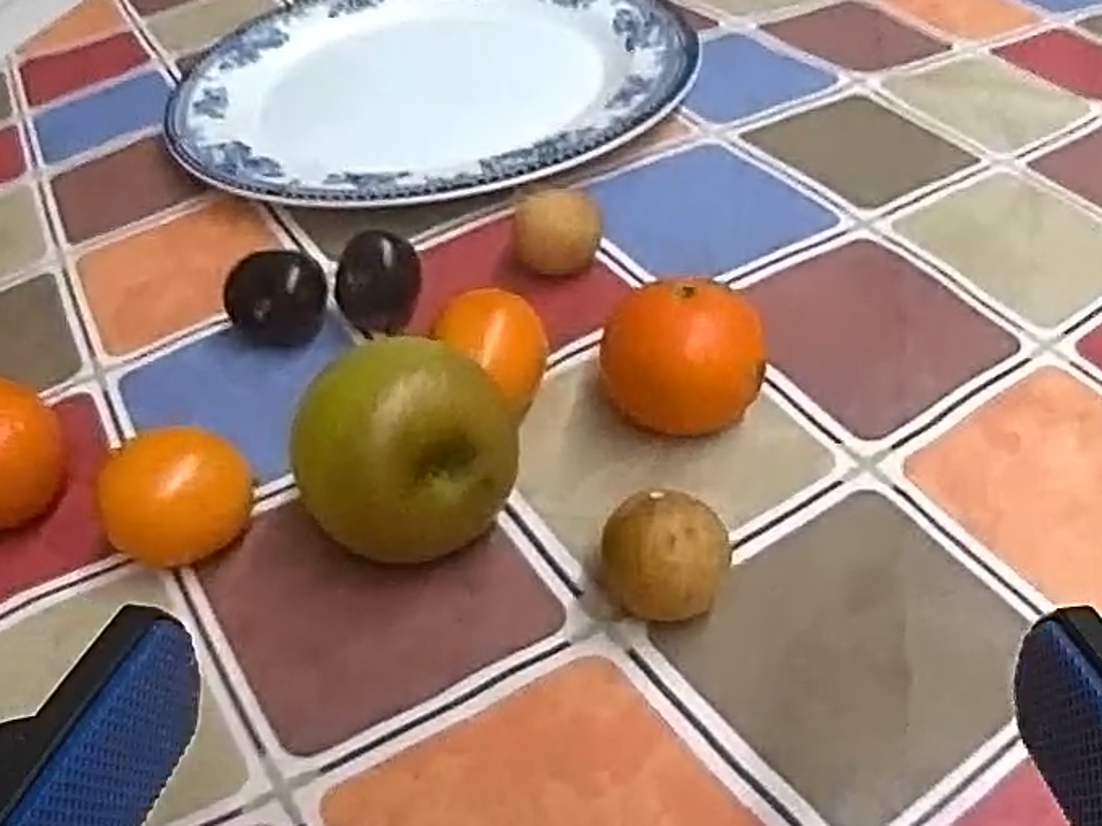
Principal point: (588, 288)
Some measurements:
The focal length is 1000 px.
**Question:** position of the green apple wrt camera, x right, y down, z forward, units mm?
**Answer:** [-41, 24, 194]

